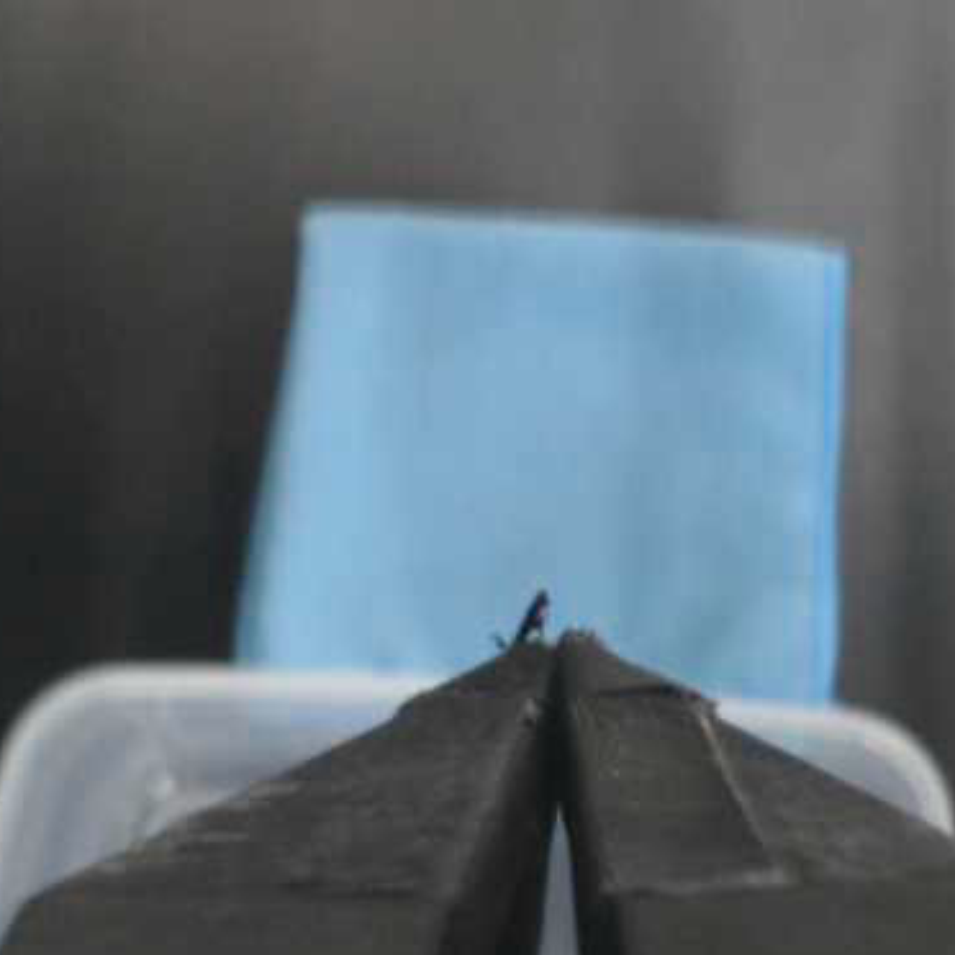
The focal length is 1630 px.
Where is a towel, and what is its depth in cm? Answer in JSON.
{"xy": [555, 437], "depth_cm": 42.0}
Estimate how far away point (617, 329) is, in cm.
43.1
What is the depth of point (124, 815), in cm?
38.7
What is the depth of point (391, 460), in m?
0.42
